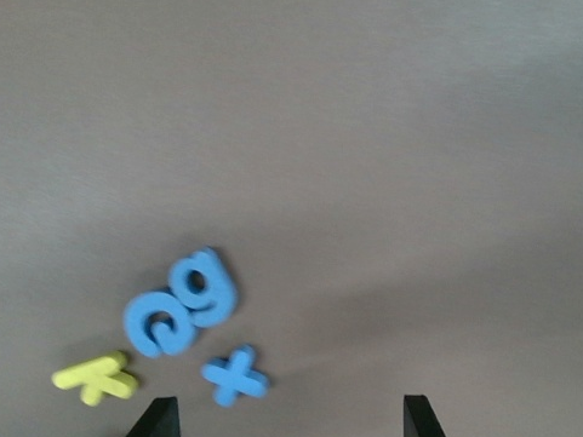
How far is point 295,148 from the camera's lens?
0.680ft

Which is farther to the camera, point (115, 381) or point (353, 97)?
point (115, 381)

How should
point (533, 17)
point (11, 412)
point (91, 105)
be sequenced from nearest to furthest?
point (533, 17) < point (91, 105) < point (11, 412)

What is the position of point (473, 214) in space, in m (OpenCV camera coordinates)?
(0.080, -0.002, 0.203)

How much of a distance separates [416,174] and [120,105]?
0.133 m

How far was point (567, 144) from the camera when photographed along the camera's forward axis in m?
0.195

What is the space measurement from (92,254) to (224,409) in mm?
98

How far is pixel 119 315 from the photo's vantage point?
22.7cm

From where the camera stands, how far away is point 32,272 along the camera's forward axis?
0.228m

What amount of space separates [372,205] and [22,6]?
0.173 m

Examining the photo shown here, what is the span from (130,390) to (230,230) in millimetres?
92

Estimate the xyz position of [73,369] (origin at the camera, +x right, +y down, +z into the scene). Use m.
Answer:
(-0.103, 0.072, 0.225)

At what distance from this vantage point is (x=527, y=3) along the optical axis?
0.621 feet

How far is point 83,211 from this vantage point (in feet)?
0.727

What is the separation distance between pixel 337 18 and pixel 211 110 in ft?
0.216

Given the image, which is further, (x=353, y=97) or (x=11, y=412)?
(x=11, y=412)

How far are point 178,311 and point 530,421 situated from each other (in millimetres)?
175

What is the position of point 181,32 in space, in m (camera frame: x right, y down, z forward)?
(-0.046, -0.079, 0.206)

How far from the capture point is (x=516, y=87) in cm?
19.4

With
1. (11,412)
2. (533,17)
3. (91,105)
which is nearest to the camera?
(533,17)

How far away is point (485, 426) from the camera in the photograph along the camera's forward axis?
0.708ft

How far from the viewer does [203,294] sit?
0.214 metres

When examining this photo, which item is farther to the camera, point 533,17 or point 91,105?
point 91,105
